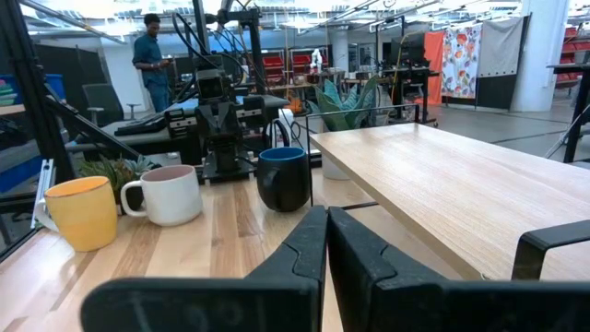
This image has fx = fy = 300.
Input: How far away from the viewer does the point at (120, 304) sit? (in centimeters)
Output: roughly 3.4 cm
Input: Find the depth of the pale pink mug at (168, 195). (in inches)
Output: roughly 21.0 in
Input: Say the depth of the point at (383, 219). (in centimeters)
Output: roughly 52.3 cm
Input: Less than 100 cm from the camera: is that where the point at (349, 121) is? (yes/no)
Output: yes
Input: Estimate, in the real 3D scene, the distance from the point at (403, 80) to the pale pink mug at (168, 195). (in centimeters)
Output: roughly 606.3 cm
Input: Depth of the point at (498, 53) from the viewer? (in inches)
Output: roughly 211.5 in
